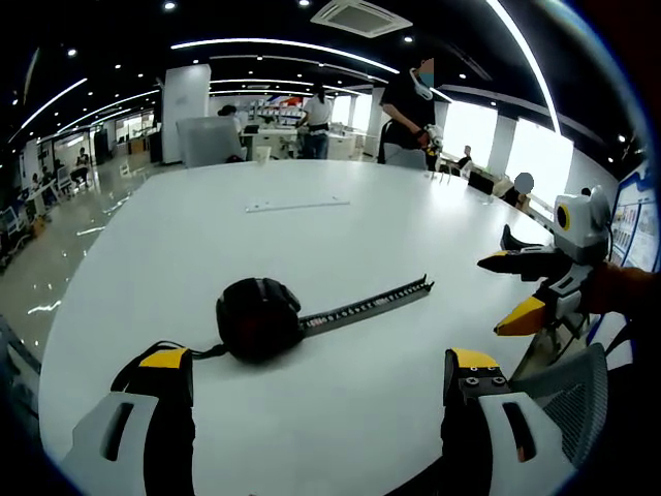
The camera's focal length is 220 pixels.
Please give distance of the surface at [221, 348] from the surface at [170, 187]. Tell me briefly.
The surface at [221, 348] and the surface at [170, 187] are 72.7 cm apart.
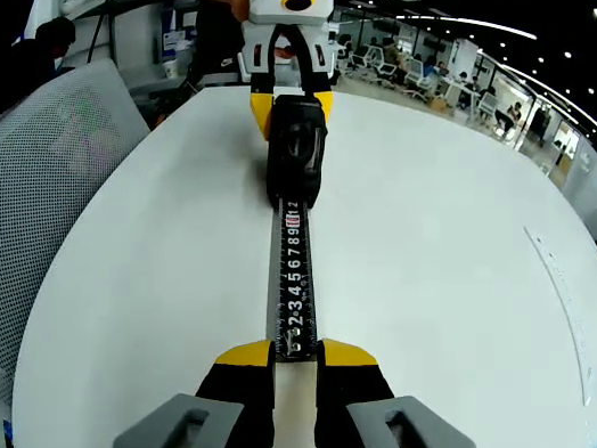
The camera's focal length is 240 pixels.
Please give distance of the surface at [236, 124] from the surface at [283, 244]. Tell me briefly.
The surface at [236, 124] and the surface at [283, 244] are 24.7 cm apart.
